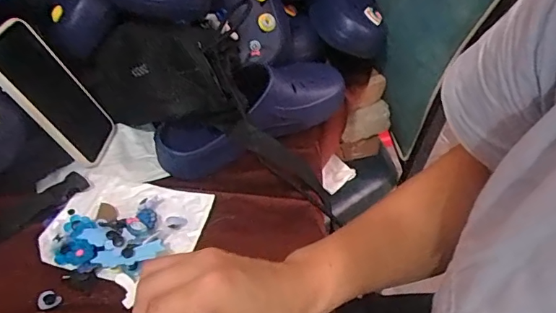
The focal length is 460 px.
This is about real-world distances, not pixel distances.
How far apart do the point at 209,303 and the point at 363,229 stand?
0.14m

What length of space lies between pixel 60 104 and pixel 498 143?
1.508ft

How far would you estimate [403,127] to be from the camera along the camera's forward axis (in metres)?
0.76

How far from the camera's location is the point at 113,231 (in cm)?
44.0

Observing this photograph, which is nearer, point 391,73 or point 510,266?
point 510,266

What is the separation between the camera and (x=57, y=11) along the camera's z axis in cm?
54.0

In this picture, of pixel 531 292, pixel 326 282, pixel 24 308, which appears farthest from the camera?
pixel 24 308

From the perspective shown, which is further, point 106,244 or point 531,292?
point 106,244

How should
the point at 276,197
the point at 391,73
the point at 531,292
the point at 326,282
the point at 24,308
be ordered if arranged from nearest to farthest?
1. the point at 531,292
2. the point at 326,282
3. the point at 24,308
4. the point at 276,197
5. the point at 391,73

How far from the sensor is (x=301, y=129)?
0.60m

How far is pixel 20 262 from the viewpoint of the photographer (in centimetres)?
43.9

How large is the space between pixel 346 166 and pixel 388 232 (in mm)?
409

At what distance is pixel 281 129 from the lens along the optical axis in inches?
22.67

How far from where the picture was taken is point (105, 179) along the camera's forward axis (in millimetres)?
516

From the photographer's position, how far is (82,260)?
42.8cm

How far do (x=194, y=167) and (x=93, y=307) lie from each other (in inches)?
6.84

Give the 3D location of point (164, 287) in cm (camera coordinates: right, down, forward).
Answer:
(-7.7, 8.9, 31.5)

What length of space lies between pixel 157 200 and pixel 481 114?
0.33 meters

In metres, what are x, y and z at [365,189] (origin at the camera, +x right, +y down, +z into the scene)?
(0.147, 0.055, 0.778)

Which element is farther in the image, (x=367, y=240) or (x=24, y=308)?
(x=24, y=308)

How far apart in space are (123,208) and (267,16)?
12.42 inches

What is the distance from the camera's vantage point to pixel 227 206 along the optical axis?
1.616 ft

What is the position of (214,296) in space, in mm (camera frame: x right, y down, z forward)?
(-40, 89, 294)
